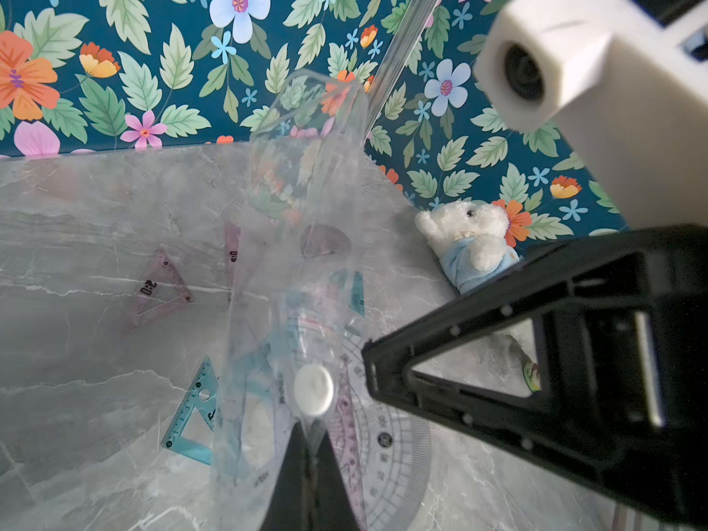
sensor-to-spot at pixel column 169, row 298 distance - 293 mm
sensor-to-spot at pixel column 431, row 382 distance - 101 mm
sensor-to-spot at pixel column 189, row 333 distance - 283 mm
sensor-to-spot at pixel column 653, row 431 distance - 76 mm
sensor-to-spot at pixel column 540, row 222 distance - 578 mm
